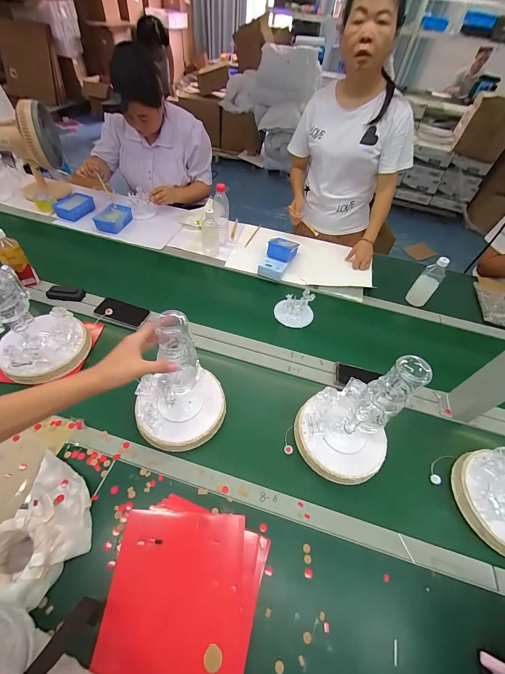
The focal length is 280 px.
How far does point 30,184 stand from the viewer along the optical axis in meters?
1.279

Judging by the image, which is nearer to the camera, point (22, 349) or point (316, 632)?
point (316, 632)

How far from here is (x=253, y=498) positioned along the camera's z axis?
0.585 meters

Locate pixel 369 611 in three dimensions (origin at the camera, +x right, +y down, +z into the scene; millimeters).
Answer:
(210, 490, 495)

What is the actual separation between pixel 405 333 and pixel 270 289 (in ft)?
1.627

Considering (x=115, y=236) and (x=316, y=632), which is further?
(x=115, y=236)

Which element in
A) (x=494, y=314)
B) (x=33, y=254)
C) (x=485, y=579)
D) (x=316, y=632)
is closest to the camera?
(x=316, y=632)

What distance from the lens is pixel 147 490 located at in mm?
578

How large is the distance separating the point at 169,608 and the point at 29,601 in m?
0.216

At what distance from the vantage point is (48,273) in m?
1.067

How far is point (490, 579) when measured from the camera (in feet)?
1.755

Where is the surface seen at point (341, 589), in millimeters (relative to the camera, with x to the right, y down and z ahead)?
(165, 466, 512)

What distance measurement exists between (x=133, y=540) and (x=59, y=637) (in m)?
0.183

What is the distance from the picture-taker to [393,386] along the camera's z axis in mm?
455

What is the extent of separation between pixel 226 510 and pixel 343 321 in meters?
0.685

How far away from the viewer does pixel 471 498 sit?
602mm

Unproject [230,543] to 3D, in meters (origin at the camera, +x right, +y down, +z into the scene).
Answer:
(-0.043, 0.392, 0.527)

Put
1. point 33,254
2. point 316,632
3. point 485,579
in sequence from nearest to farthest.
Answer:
point 316,632 → point 485,579 → point 33,254

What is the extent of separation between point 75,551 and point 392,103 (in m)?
1.413

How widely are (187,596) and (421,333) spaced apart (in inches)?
38.04

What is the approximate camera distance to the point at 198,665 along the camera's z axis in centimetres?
42.3

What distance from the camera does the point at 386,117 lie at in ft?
2.961

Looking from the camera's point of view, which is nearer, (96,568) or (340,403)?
(96,568)
